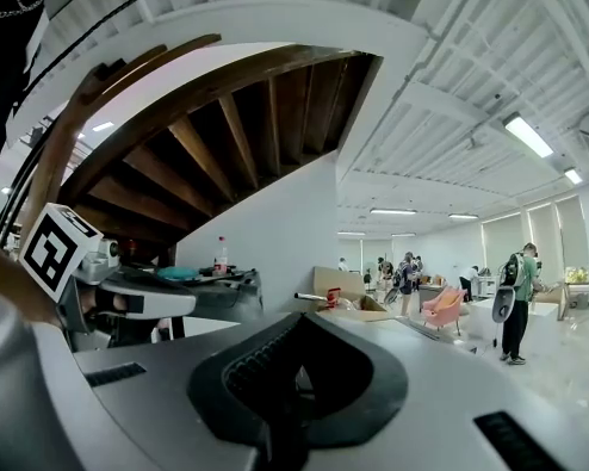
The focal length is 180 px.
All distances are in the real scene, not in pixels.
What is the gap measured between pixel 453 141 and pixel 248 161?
2415mm

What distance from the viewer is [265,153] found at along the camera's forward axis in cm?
144.6

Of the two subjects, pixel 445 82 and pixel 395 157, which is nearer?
pixel 445 82

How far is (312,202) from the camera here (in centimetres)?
193.1

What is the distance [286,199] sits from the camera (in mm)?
1885

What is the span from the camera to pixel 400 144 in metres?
1.866

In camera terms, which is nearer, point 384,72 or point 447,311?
point 384,72

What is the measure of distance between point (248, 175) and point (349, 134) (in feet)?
3.358

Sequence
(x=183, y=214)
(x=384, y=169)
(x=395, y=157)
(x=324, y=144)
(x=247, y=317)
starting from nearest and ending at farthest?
(x=247, y=317)
(x=183, y=214)
(x=324, y=144)
(x=395, y=157)
(x=384, y=169)

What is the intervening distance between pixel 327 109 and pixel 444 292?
3938 mm

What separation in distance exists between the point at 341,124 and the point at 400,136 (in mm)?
775

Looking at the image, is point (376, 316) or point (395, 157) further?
point (395, 157)

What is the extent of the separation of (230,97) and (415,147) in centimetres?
221.4

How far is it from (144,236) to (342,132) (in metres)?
2.140

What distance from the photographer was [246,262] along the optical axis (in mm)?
1804

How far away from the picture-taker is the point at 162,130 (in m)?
0.666

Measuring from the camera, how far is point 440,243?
4.613m

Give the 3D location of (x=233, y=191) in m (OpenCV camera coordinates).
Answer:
(-0.618, -0.435, 1.728)

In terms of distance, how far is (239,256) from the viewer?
5.902 feet

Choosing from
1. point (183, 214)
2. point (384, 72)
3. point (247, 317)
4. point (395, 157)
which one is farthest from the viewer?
point (395, 157)

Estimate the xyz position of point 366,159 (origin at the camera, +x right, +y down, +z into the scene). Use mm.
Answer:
(1011, -1072, 2280)

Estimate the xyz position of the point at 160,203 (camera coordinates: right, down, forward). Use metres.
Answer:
(-1.050, -0.236, 1.225)

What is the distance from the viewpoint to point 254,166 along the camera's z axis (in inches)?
63.07
